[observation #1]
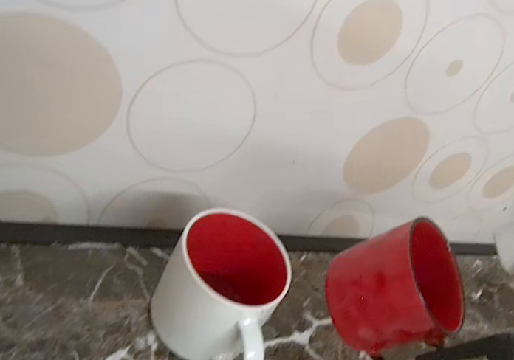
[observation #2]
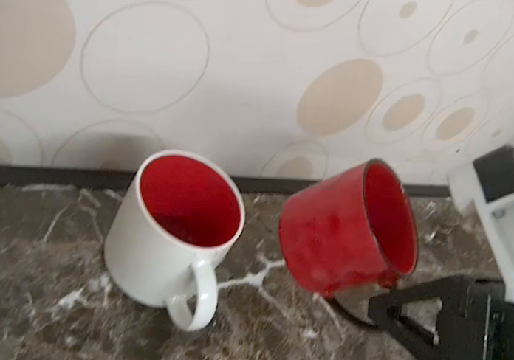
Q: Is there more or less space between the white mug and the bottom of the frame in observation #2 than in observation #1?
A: more
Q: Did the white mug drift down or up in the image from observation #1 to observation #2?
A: up
